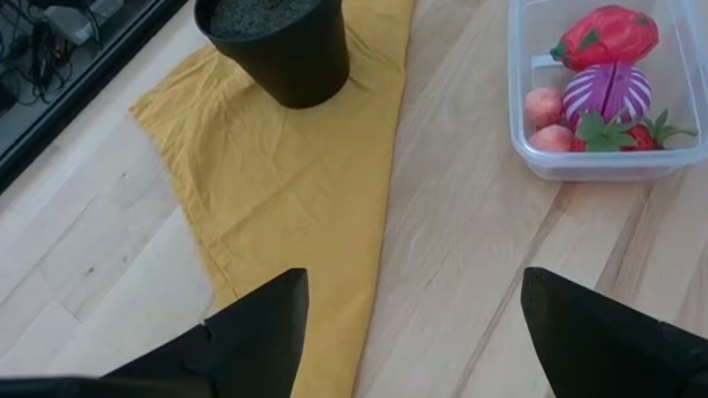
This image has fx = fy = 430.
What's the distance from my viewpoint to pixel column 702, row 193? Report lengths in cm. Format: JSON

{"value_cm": 26.9}

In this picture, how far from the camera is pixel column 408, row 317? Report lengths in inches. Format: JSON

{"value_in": 11.2}

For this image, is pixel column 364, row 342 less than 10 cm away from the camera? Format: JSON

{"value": false}

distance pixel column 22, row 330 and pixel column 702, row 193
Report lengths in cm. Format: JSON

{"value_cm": 52.8}

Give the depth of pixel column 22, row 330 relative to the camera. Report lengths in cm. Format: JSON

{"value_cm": 36.9}

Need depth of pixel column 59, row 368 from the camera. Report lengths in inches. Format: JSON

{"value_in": 13.4}

